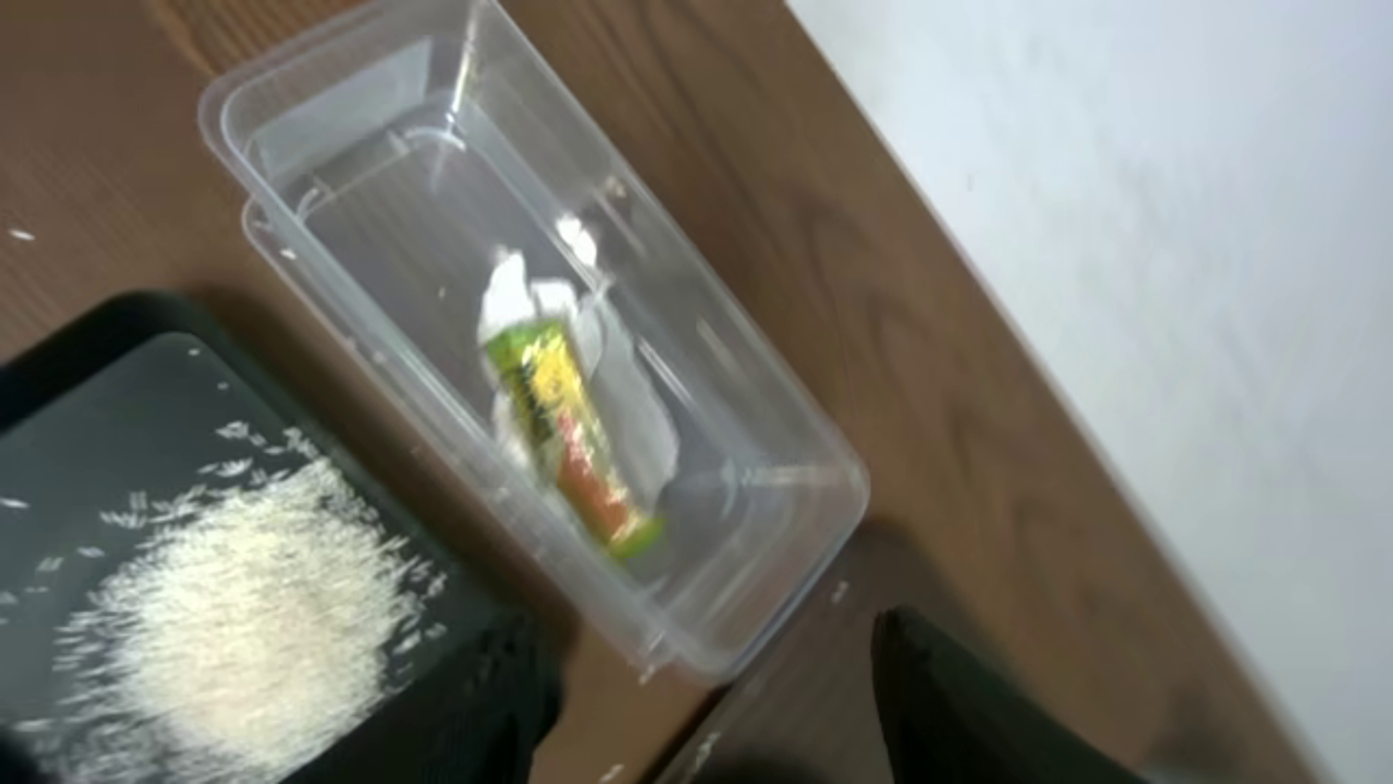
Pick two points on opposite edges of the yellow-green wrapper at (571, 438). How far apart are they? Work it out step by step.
Actual size ≈ 13.5 cm
Opposite edges: (516, 325), (630, 556)
Apparent size = √((630 - 516)² + (556 - 325)²) = 258 px
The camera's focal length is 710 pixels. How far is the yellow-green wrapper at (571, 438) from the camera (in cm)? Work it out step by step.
Distance = focal length · actual size / apparent size = 710 · 13.5 / 258 = 37.2 cm
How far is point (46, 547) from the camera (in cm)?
29.9
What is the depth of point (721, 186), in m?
0.476
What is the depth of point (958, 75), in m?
0.471
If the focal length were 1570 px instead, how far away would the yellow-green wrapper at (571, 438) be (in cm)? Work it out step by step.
Distance = focal length · actual size / apparent size = 1570 · 13.5 / 258 = 82.2 cm
